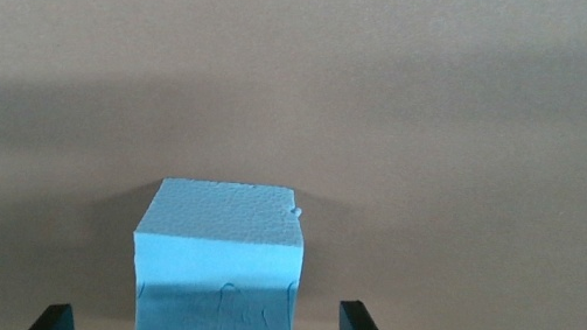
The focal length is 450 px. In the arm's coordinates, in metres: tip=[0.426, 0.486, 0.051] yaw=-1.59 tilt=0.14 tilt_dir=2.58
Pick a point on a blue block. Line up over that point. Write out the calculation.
Blue block: at (216, 268)
Where the gripper would land: (207, 311)
Gap right in the picture ≈ 0.006 m
Gap up in the picture ≈ 0.023 m
Picture right, in the arm's axes = (cos(yaw), sin(yaw)) = (cos(-1.59), sin(-1.59)) = (-0.019, -1.000)
Picture up, in the arm's axes = (-sin(yaw), cos(yaw)) = (1.000, -0.019)
Move = gap right * picture right + gap up * picture up = 0.006 * (-0.019, -1.000) + 0.023 * (1.000, -0.019) = (0.023, -0.006) m
Goal = tip + move = (0.426, 0.486) + (0.023, -0.006) = (0.449, 0.480) m
Distance to move = sqrt(0.023^2 + (-0.006)^2) = 0.024 m
Lined up before moving (within 0.02 m)? 0.024 >= 0.02, so no
